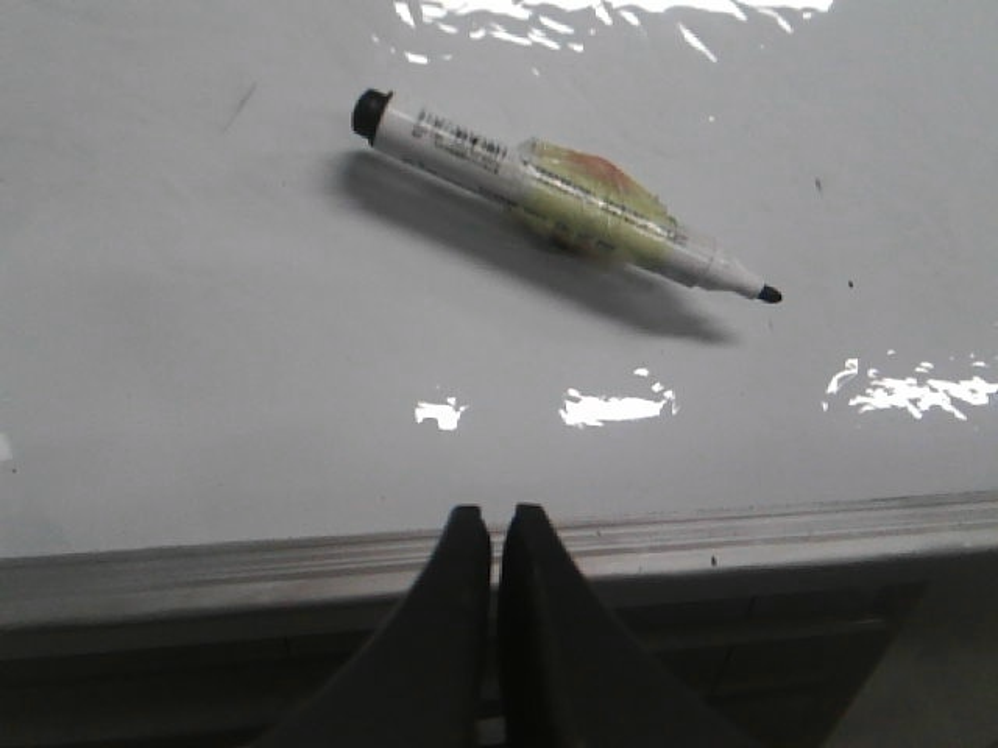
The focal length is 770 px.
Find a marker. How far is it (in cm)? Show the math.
Pixel: (566, 194)
Endpoints: (366, 94), (779, 300)
Size in pixels = sqrt((779 - 366)^2 + (300 - 94)^2) = 462 px
Actual size ≈ 12.9 cm
Depth = focal length * actual size / size in pixels = 770 * 12.9 / 462 = 21.5 cm
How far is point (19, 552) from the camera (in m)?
0.207
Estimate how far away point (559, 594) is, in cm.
8.6
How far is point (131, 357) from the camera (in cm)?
21.3
